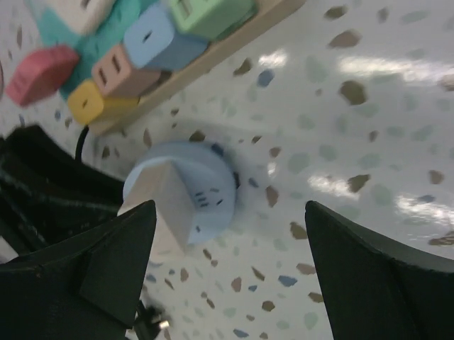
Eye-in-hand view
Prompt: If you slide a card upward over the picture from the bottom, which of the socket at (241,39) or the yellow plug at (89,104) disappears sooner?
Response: The yellow plug

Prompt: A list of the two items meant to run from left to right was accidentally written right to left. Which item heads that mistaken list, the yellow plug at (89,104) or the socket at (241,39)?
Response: The socket

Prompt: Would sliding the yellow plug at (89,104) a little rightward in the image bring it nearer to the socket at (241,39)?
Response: Yes

